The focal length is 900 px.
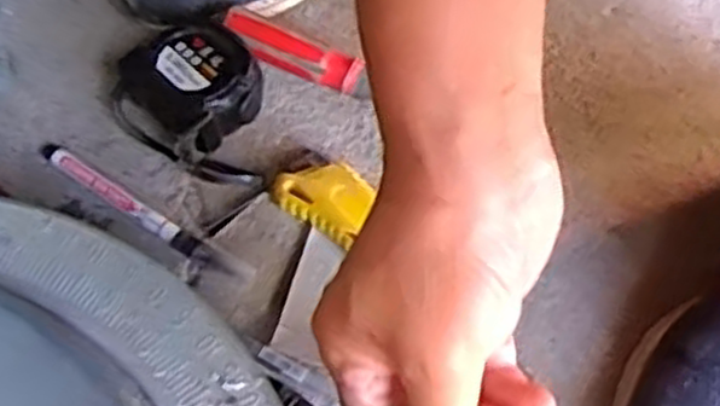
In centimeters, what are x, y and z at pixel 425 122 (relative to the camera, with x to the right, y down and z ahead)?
(2.1, -2.6, 29.0)

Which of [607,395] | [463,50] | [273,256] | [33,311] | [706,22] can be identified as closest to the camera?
[463,50]

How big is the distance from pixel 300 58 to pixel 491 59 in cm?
24.1

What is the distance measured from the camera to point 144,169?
0.501 m

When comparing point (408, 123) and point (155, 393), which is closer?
point (408, 123)

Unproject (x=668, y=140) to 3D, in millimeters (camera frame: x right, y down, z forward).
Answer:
(180, -36, 516)

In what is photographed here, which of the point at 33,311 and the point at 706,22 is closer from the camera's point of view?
the point at 33,311

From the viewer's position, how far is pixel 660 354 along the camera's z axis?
415 millimetres

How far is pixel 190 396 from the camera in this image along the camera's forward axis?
35.0cm

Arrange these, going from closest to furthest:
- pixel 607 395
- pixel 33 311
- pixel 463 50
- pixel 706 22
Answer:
pixel 463 50, pixel 33 311, pixel 607 395, pixel 706 22

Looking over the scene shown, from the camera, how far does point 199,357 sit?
0.357 m

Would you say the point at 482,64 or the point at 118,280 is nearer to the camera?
the point at 482,64

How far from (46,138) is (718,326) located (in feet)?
1.214

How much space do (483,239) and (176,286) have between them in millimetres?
143

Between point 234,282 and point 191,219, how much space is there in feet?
0.157

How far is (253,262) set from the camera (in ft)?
1.552

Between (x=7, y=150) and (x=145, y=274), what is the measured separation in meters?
0.185

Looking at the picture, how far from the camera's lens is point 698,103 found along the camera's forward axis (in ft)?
1.743

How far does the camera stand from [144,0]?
1.753 feet

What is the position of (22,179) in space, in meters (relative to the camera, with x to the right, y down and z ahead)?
(-0.186, -0.013, 0.500)

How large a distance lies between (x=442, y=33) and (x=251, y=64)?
217 mm

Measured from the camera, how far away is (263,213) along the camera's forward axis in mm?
491

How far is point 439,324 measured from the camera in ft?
0.956
